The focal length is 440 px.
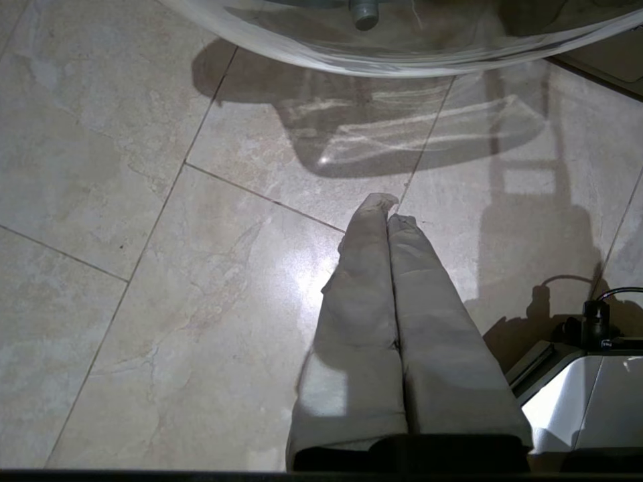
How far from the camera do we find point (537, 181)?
69.2 cm

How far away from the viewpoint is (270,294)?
707 millimetres

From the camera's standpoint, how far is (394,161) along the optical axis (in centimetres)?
70.8

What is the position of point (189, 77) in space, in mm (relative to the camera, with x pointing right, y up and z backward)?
(-219, 273, -739)

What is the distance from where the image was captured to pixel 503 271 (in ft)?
2.249

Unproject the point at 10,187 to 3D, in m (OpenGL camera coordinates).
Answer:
(-0.513, 0.088, -0.743)

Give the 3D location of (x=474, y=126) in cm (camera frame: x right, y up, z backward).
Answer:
(25.0, 18.8, -70.4)

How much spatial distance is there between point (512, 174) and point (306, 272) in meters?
0.371

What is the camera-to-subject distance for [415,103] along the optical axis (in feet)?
2.335

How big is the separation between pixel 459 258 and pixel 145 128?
558 mm

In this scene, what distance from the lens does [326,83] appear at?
724mm

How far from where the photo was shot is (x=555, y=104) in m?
0.698

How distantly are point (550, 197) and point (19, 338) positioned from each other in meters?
0.893

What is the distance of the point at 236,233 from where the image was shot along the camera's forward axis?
71.6 cm

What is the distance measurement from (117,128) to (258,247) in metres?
0.307

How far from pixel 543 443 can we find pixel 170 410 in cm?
54.7

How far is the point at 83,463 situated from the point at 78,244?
1.157ft

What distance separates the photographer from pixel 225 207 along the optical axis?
720mm
